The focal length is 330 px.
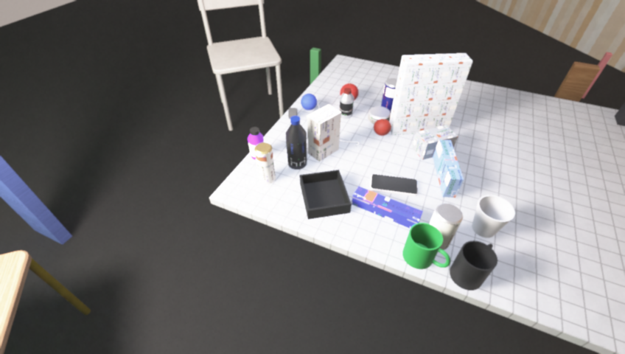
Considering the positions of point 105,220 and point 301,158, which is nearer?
point 301,158

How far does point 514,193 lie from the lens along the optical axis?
102.1 cm

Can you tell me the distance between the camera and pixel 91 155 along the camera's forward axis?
2.178 metres

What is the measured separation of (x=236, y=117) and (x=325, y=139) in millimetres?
1563

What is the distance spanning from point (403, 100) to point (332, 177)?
0.365 meters

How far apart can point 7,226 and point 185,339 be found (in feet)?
4.115

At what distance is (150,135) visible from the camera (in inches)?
91.75

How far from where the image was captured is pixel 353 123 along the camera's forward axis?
4.197 ft

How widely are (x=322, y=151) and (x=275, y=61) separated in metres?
1.239

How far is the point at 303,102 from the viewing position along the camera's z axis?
4.273 ft

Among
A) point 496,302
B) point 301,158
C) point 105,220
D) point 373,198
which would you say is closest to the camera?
point 496,302

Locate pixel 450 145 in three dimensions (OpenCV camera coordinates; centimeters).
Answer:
(44.2, -10.0, 105.8)

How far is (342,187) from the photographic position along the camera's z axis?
1004 mm

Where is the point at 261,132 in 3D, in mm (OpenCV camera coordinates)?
(-363, -316, 2350)

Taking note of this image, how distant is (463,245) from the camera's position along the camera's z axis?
2.550ft

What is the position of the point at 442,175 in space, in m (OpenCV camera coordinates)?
(0.401, -0.006, 1.022)

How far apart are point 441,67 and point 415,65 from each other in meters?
0.088

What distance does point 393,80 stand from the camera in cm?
126.7

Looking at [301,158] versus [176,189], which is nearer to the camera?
[301,158]

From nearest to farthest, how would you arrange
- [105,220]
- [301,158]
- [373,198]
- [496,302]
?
[496,302] → [373,198] → [301,158] → [105,220]

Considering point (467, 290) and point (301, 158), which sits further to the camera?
point (301, 158)

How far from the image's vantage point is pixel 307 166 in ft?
3.643

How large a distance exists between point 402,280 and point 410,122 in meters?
0.774
